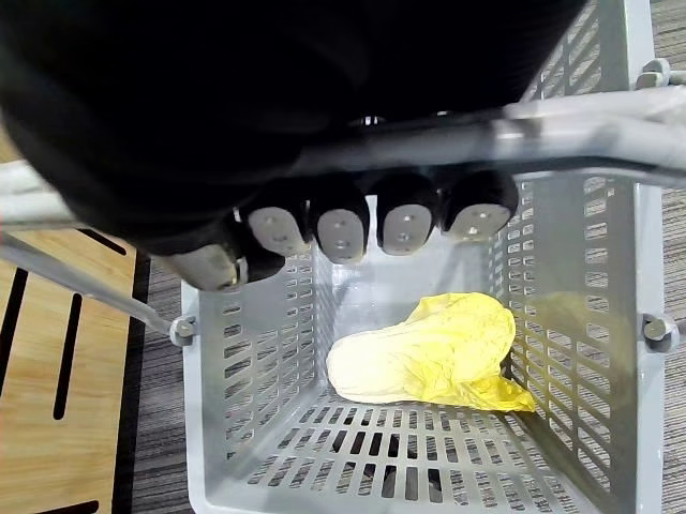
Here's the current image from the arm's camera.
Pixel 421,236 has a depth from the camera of 8.6 centimetres.
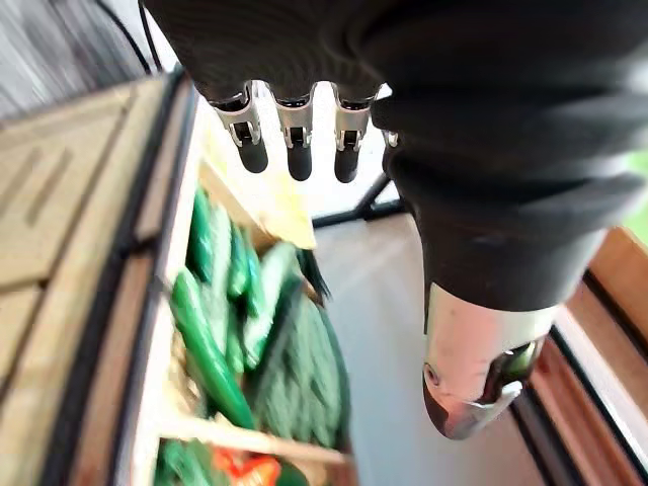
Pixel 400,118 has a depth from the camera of 6.2 centimetres.
